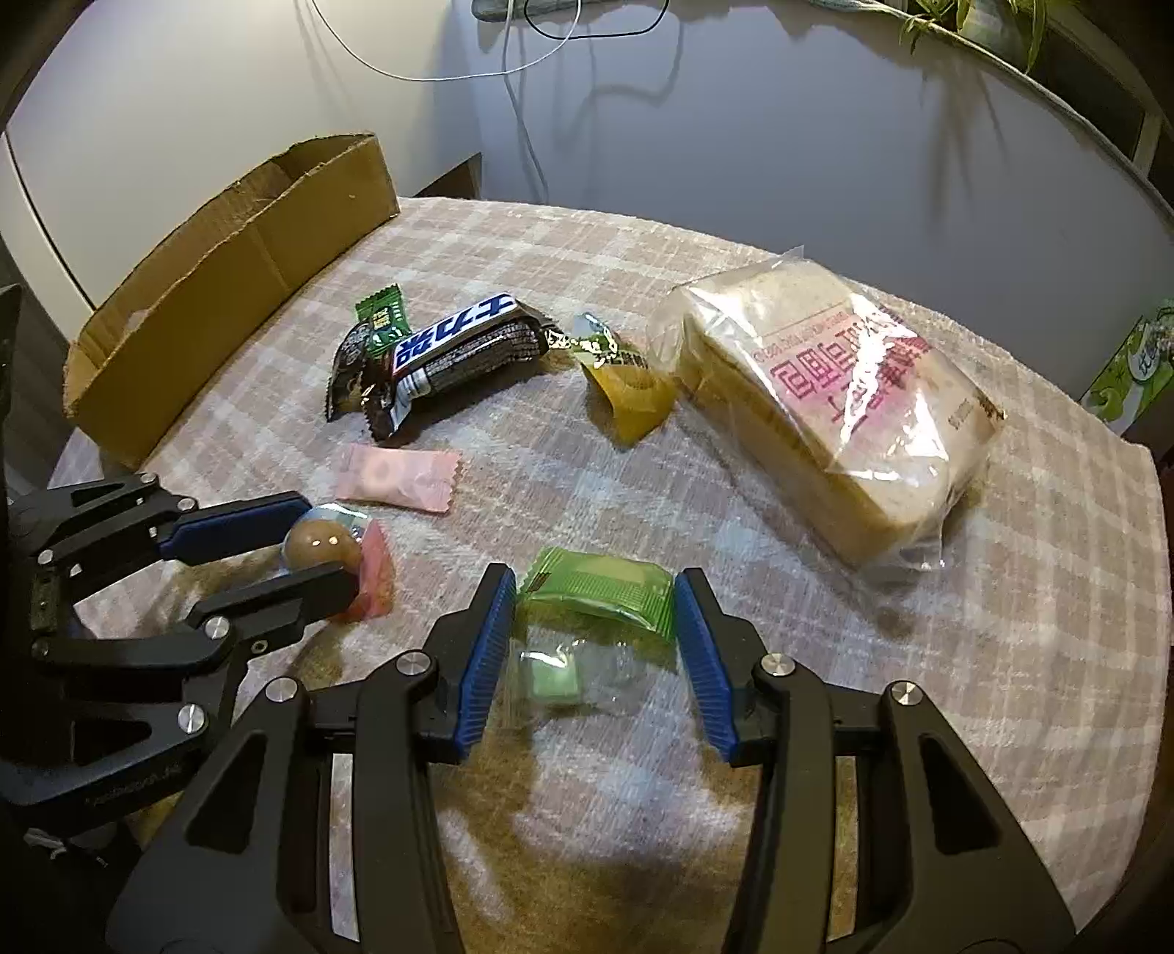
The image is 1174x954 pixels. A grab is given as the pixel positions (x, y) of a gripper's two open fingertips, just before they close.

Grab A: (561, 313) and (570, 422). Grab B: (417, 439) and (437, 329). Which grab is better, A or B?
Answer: B

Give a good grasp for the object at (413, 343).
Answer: [[430, 322], [437, 449]]

